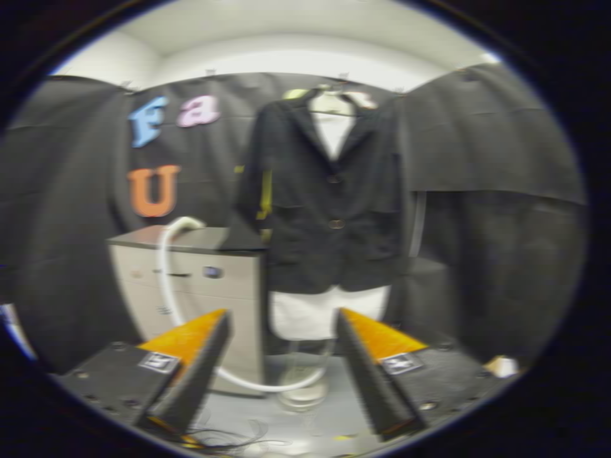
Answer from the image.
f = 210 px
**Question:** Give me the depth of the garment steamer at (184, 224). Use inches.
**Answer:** 24.2 inches.

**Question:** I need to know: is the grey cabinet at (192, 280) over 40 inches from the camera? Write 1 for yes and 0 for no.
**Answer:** 0

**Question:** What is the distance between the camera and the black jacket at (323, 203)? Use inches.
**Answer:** 19.7 inches.

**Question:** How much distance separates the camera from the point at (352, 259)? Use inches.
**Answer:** 20.7 inches.

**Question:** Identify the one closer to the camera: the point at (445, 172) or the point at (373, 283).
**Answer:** The point at (373, 283).

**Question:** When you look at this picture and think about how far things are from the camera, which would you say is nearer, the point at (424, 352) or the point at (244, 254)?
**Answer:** The point at (424, 352).

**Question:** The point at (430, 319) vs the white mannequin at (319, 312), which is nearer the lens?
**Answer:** The white mannequin at (319, 312).

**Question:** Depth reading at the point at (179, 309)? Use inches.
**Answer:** 19.6 inches.

